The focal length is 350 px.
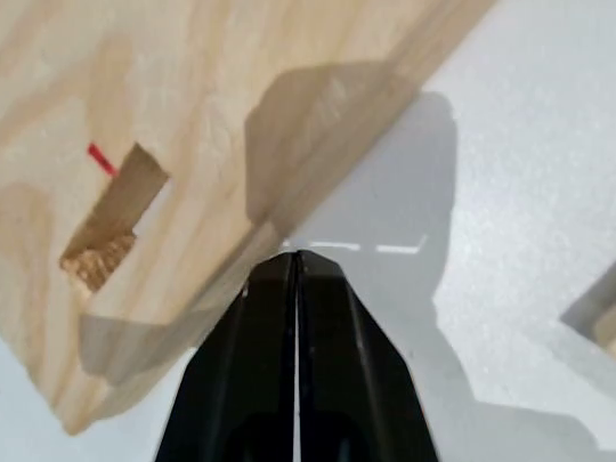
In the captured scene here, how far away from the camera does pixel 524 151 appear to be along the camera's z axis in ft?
0.28

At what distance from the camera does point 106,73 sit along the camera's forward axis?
0.09m

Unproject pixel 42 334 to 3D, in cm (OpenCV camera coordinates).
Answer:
(-8.2, 3.2, 10.3)

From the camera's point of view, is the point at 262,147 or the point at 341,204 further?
the point at 341,204

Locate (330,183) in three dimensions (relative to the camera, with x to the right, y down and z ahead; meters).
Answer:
(0.006, -0.013, 0.095)

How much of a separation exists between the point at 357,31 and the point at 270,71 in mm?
20

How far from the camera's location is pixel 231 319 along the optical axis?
0.241ft

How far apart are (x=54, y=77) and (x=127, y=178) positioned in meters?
0.04

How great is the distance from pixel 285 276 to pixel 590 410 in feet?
0.26

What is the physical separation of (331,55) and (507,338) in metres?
0.08

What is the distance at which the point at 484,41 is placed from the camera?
0.09 metres

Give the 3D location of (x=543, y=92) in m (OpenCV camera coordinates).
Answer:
(0.054, -0.031, 0.082)

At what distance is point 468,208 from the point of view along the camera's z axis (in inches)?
3.49

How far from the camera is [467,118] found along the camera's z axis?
0.09 m

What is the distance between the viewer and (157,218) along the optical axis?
8.9 centimetres

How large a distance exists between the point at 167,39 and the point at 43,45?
0.134 feet

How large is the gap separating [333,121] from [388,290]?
0.05 metres

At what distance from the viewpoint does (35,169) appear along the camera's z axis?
0.325ft

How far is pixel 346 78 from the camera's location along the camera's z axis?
0.07 meters
